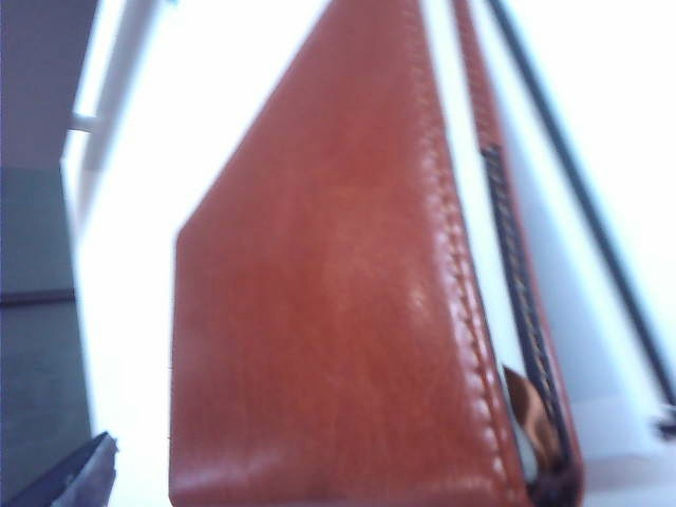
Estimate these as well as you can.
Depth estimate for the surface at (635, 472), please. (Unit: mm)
129mm
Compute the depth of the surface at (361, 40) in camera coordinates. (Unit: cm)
14.4cm
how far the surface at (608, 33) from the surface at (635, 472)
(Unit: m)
0.119m
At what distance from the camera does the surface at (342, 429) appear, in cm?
13.1cm
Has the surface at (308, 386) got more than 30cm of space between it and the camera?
no
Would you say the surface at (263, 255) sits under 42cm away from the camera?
yes
